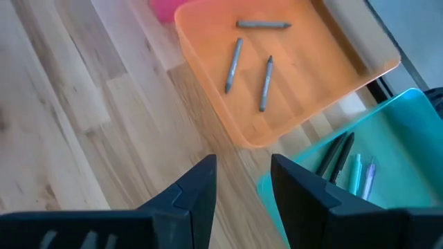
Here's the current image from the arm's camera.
The TCP reaches the orange bin at pixel column 278, row 69 after a tool-frame translation of 6.8 centimetres to the right, 1.5 centimetres up and 25.2 centimetres forward.
Along the tool axis, the teal bin at pixel column 408, row 152 sits beyond the tool tip by 21.5 centimetres.
